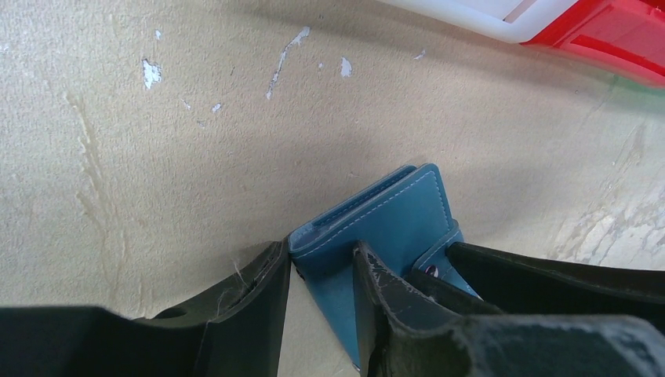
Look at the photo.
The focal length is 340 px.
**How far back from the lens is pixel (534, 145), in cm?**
20.0

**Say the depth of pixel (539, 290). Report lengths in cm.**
12.9

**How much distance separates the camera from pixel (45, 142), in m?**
0.105

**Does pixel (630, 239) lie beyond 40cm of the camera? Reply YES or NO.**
NO.

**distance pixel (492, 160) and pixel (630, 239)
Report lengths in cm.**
20.6

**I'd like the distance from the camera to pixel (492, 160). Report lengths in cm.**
18.9

